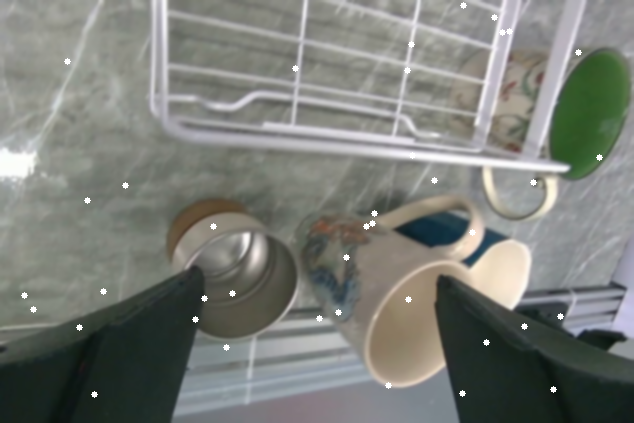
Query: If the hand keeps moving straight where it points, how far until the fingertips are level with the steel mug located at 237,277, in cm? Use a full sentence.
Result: The steel mug located at 237,277 lies ahead of the gripper tips, along the gripper axis, by 9.1 centimetres.
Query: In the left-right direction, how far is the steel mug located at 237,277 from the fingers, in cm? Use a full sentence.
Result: To be in line with the steel mug located at 237,277, the fingertips should slide 7.0 centimetres left.
